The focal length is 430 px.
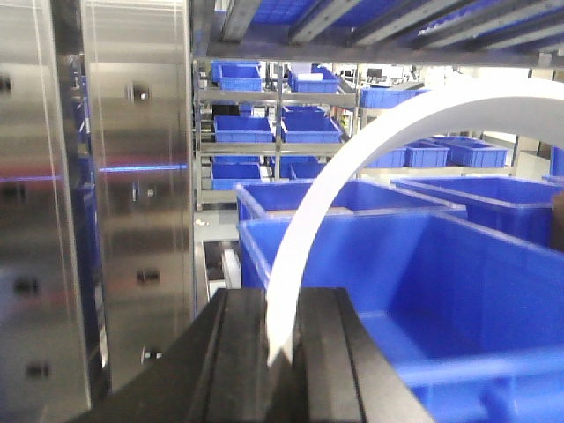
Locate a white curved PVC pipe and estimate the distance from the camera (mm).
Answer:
[352,154], 123 mm

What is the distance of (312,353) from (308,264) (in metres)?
0.59

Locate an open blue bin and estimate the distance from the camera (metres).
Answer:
(493,265), 0.541 metres

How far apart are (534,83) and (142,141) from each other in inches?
6.80

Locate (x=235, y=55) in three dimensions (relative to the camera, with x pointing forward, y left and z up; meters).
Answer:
(0.927, 0.078, 0.291)

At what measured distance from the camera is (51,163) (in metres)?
0.22

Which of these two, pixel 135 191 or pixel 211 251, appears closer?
pixel 135 191

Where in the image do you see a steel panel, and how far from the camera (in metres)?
(118, 211), 0.228 metres

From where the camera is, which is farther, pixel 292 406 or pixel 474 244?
pixel 474 244

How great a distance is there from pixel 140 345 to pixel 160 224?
0.236ft

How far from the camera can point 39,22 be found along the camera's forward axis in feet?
0.66

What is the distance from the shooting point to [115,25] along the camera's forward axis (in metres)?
0.21

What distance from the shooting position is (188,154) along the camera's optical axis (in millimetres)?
231

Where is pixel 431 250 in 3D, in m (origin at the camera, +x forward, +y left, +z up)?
(0.674, -0.244, -0.090)

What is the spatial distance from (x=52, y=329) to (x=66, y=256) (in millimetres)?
43

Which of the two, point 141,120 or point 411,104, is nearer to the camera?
point 411,104

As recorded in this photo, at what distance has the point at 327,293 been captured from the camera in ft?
0.36

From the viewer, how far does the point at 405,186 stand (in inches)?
41.94

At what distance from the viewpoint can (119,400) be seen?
0.234ft

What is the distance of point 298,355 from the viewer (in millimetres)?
93
